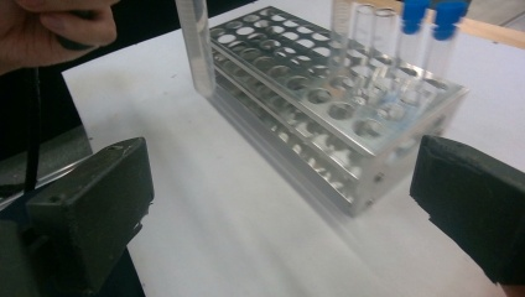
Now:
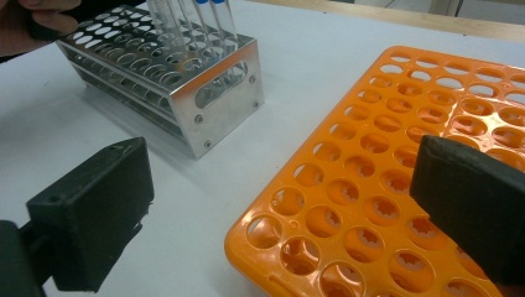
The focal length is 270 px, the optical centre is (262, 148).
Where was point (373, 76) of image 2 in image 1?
out of view
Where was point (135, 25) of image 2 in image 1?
[293, 37]
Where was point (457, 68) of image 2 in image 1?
out of view
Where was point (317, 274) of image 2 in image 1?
out of view
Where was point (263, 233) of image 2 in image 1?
out of view
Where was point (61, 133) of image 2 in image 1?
[191, 139]
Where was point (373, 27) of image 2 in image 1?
out of view
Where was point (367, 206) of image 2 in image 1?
out of view
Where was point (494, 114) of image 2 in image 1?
out of view
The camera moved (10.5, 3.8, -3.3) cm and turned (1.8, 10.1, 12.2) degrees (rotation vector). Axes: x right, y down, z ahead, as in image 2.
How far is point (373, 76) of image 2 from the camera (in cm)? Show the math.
In image 1: out of view, so can't triangulate
Depth by eye ≈ 22.6 cm
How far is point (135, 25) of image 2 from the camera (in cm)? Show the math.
In image 1: (293, 37)
Lens distortion: small
Without the rotation = (293, 37) rotated by (-1.8, -10.1, -12.2) degrees = (222, 47)
Shift in x = 222 - 135 = 87 px
Pixels from centre = 222 - 262 = -40 px
Depth = (focal length * move right - pixels from centre * move ahead) / shift = (270 * 10.5 - (-40) * (-3.3)) / 87 = (2835 - 132) / 87 = 2703 / 87 = 31.1 cm
